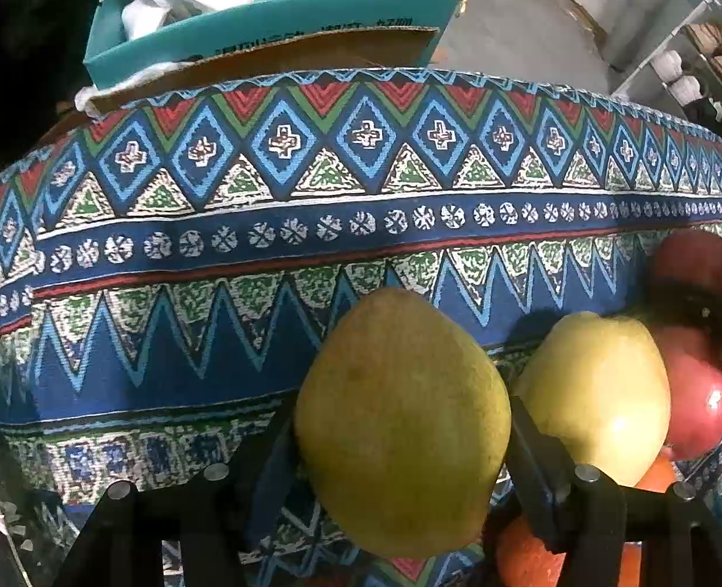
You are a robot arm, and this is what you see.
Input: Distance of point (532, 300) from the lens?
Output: about 160 millimeters
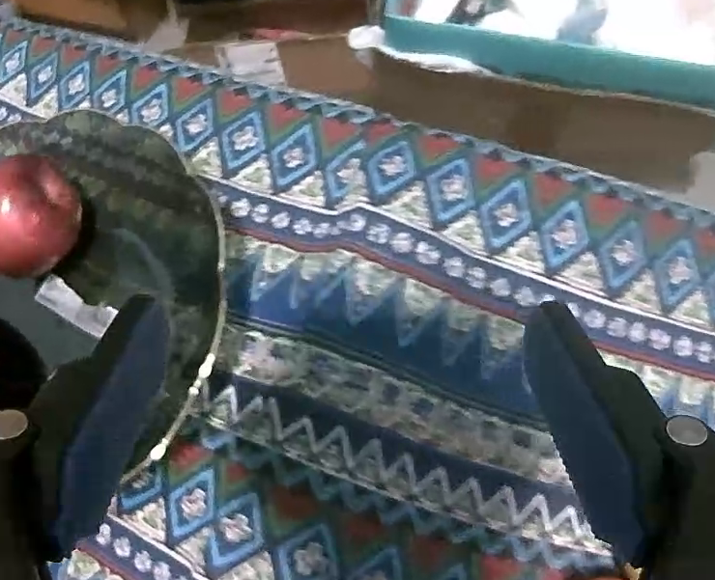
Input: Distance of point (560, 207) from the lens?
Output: about 325 millimeters
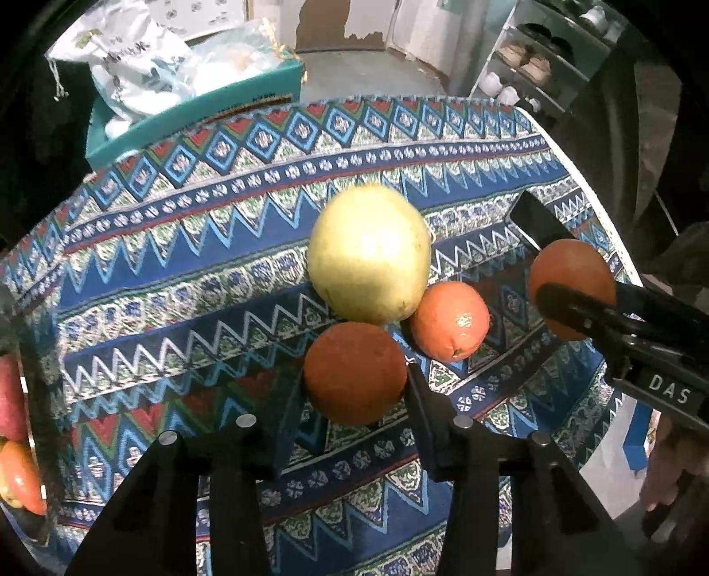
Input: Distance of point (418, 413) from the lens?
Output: about 85 millimeters
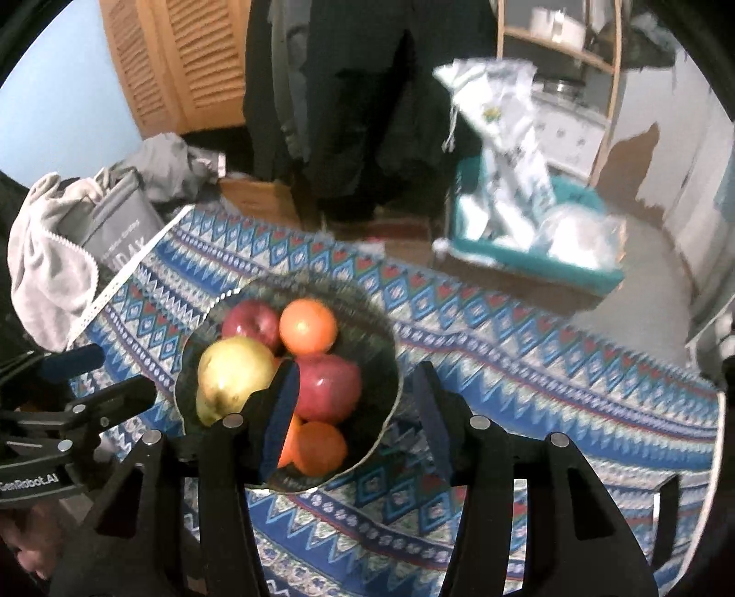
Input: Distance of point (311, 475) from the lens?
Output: about 198 millimeters
